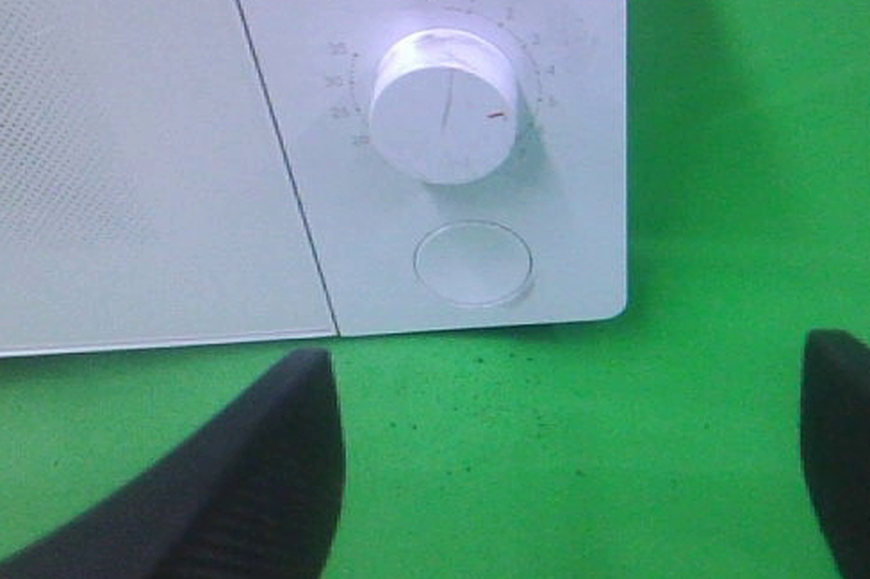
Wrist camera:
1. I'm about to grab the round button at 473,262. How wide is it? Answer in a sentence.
My estimate is 36 mm.
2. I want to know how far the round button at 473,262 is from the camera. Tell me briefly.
Somewhere near 274 mm.
